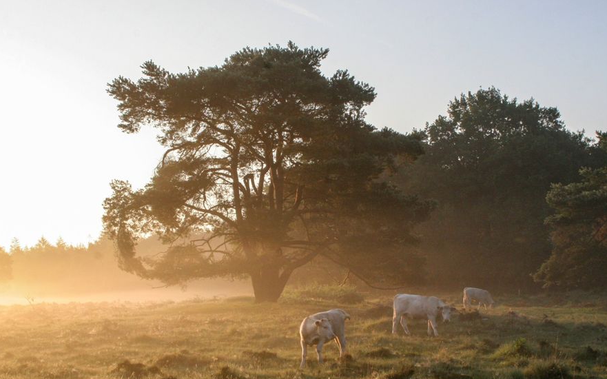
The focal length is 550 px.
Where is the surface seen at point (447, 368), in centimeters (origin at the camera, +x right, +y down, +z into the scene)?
(310, 385, 1168)

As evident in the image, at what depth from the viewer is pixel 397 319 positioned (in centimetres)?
1968

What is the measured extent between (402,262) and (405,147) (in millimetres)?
6076

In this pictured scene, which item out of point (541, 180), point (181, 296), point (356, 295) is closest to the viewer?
point (356, 295)

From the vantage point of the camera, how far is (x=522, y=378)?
34.4ft

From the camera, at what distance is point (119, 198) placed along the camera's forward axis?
27.2m

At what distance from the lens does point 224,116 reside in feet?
92.3

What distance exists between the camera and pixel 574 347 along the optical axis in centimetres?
1503

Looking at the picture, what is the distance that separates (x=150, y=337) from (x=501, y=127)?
4080 centimetres

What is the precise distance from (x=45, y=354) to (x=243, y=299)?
1841 centimetres

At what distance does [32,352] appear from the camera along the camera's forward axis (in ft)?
55.9

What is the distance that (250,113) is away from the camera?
89.2ft

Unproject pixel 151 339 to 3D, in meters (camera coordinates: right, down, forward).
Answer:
(-5.30, 5.22, 19.12)

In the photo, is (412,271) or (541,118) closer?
(412,271)

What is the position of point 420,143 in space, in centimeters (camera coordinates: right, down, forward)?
(634, -248, 2951)

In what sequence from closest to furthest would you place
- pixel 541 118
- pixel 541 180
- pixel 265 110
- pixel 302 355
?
pixel 302 355 < pixel 265 110 < pixel 541 180 < pixel 541 118

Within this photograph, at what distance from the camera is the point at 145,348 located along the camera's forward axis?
17425mm

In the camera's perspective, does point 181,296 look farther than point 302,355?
Yes

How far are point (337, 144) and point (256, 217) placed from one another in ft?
17.3

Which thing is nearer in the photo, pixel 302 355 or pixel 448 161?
pixel 302 355

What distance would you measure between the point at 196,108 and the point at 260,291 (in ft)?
34.8

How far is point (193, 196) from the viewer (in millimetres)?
28678

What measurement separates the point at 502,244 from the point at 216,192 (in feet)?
81.8
